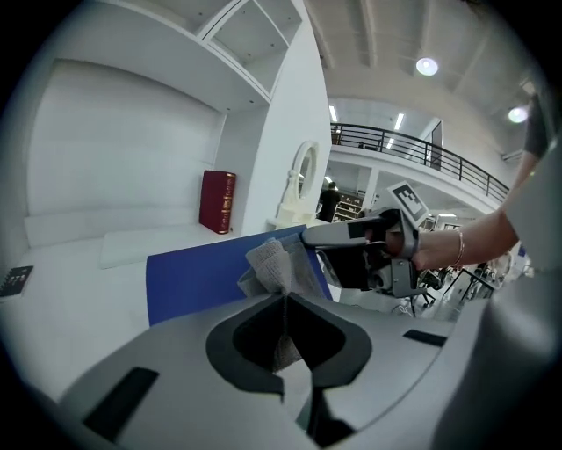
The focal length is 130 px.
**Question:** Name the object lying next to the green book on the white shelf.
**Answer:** The book is red, not green.

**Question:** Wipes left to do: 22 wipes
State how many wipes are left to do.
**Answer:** There are 22 wipes left to do.

**Question:** how far away is the spot @ (x=198, y=279) from the camera in this shot
I need it in centimeters. Leave out the unit.
**Answer:** 11.7

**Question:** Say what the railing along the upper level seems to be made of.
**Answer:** Black metal

**Question:** What distance separates the cloth @ (x=278, y=265) from the camera? I need it in centimeters. Leave out the unit.
**Answer:** 11.3

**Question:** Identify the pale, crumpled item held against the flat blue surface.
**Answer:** It is a grey cloth.

